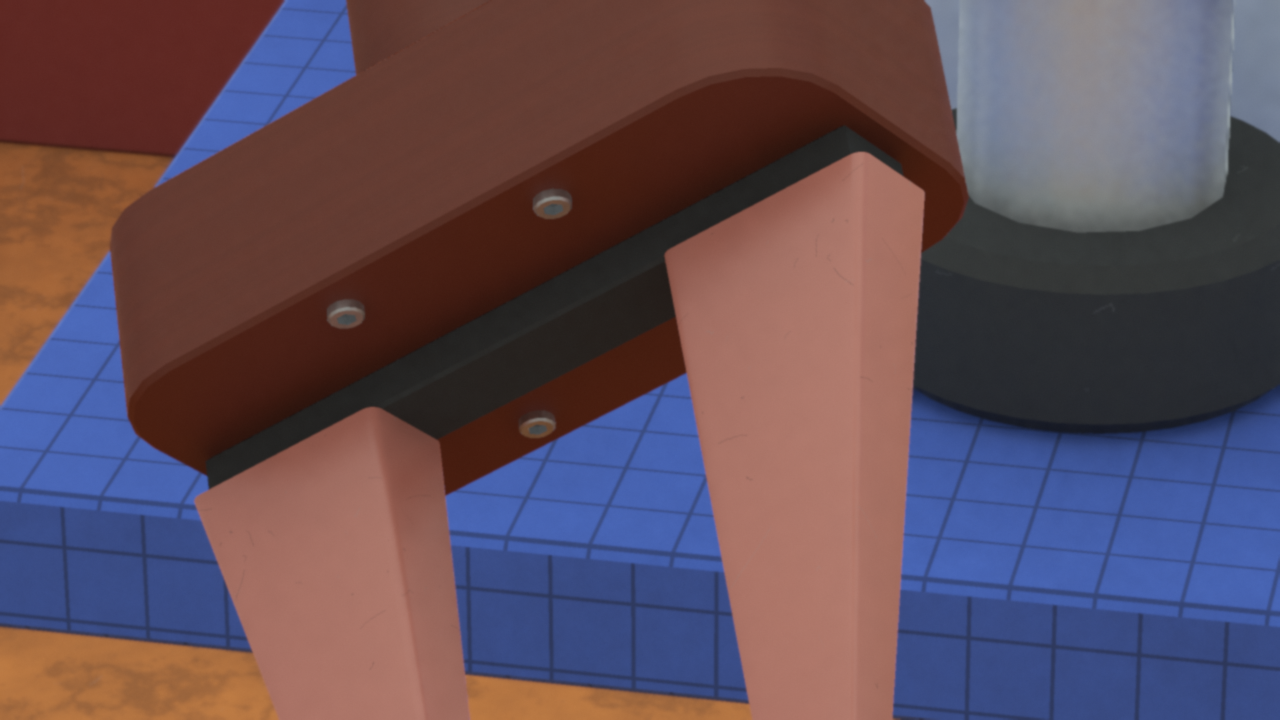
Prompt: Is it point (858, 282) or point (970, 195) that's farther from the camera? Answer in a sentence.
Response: It would be point (970, 195).

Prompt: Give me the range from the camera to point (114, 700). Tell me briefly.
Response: Roughly 275.5 cm.

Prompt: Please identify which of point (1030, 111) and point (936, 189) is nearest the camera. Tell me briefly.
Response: Point (936, 189), I think.

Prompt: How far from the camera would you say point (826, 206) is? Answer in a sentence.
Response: It's about 71.3 cm away.

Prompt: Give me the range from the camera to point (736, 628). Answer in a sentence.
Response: Its depth is about 70.0 cm.

